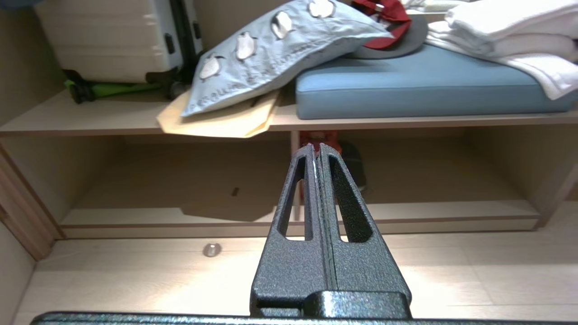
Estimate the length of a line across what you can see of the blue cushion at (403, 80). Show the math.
Physical size ≈ 57.8 cm
Endpoints: (296, 84), (532, 77)
Size in the image = √((532 − 296)² + (84 − 77)²) = 236 px
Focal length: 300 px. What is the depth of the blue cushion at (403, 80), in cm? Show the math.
Distance from the camera = focal length × physical size ÷ size in the image = 300 × 57.8 ÷ 236 = 73.5 cm
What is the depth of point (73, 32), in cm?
77.1
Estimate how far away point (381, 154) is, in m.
1.203
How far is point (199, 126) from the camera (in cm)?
73.5
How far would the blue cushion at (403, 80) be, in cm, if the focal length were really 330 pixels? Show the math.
Distance from the camera = focal length × physical size ÷ size in the image = 330 × 57.8 ÷ 236 = 80.8 cm
